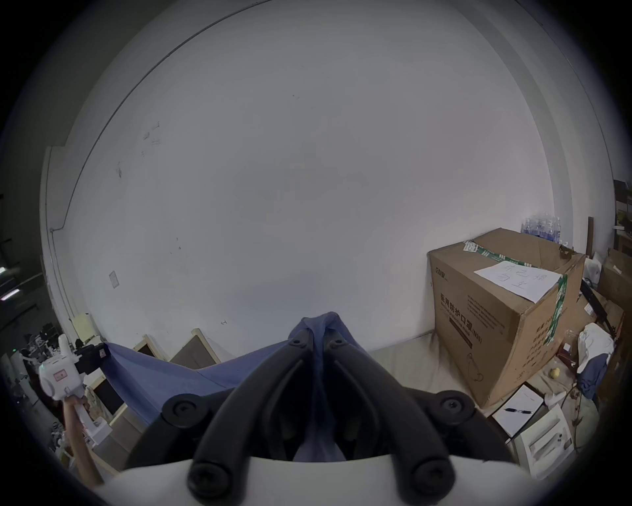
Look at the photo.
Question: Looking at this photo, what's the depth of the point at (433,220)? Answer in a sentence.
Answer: The camera depth at the point at (433,220) is 0.815 m.

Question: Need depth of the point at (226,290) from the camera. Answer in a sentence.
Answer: The camera is separated from the point at (226,290) by 1.031 m.

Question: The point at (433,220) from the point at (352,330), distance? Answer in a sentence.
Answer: A string stretched from the point at (433,220) to the point at (352,330) would measure 0.745 m.

